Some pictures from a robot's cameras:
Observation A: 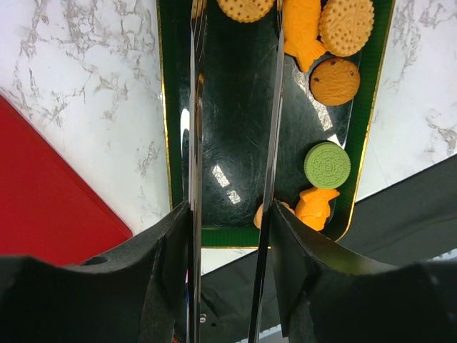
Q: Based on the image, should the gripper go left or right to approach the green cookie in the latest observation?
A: right
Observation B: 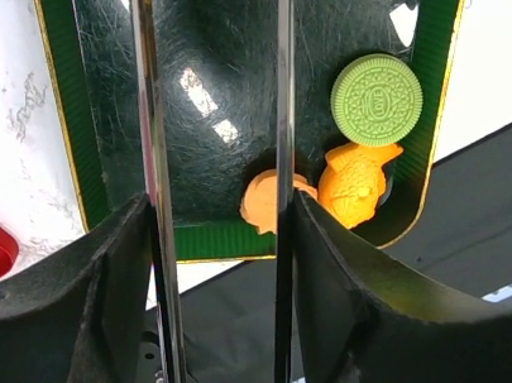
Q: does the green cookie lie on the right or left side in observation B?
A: right
